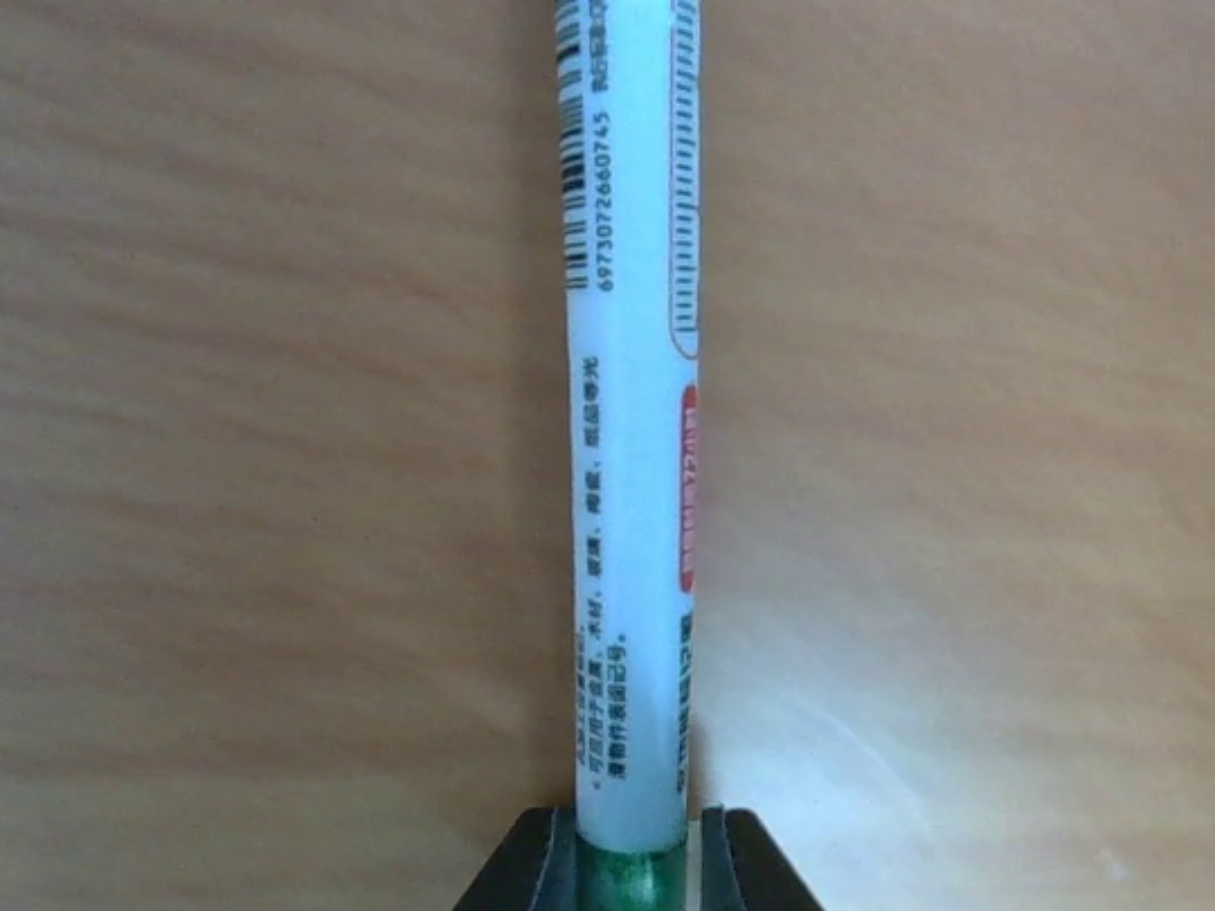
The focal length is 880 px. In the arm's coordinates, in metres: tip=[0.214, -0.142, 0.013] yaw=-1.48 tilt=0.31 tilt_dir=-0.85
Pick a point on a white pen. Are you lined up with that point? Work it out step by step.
White pen: at (631, 451)
Going straight down, the gripper lands at: (631, 843)
Error right in the picture ≈ -0.003 m
Error up in the picture ≈ 0.046 m
Picture right, in the arm's axes = (cos(yaw), sin(yaw)) = (cos(-1.48), sin(-1.48)) = (0.091, -0.996)
Picture up, in the arm's axes = (-sin(yaw), cos(yaw)) = (0.996, 0.091)
Move = error right × picture right + error up × picture up = -0.003 × (0.091, -0.996) + 0.046 × (0.996, 0.091) = (0.046, 0.007) m
Target = tip + move = (0.214, -0.142) + (0.046, 0.007) = (0.260, -0.135) m
Distance to move = √(0.046² + 0.007²) = 0.047 m
Lined up (within 0.02 m)? 0.047 ≥ 0.02, so no
